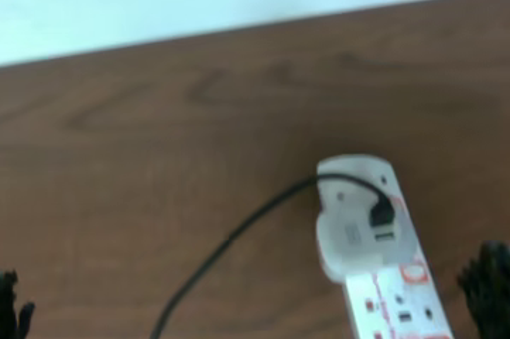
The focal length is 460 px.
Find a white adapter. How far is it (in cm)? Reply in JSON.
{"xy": [372, 254], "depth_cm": 32.5}
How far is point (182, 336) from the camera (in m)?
0.363
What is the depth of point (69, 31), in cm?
54.3
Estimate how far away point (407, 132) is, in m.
0.444
